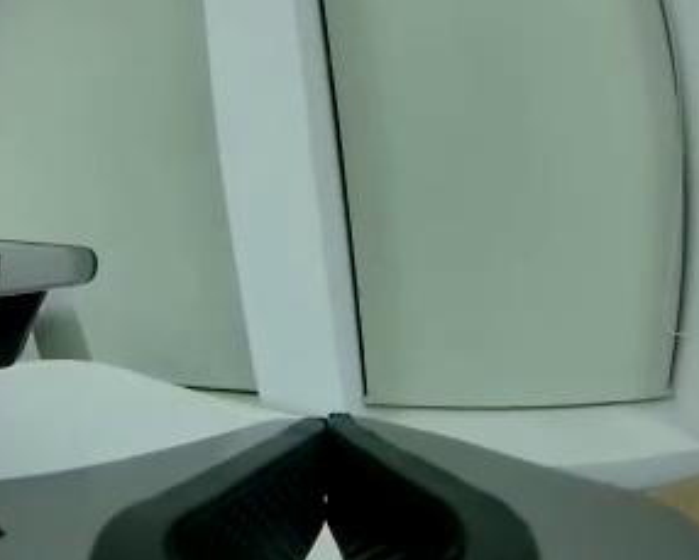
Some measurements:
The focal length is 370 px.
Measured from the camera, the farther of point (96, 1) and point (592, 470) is point (96, 1).
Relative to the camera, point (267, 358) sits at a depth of 0.812 m.
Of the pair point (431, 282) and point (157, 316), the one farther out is point (157, 316).
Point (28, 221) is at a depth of 1.126 m.
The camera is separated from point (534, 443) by 0.750 m.
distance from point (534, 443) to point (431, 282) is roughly 0.426 m
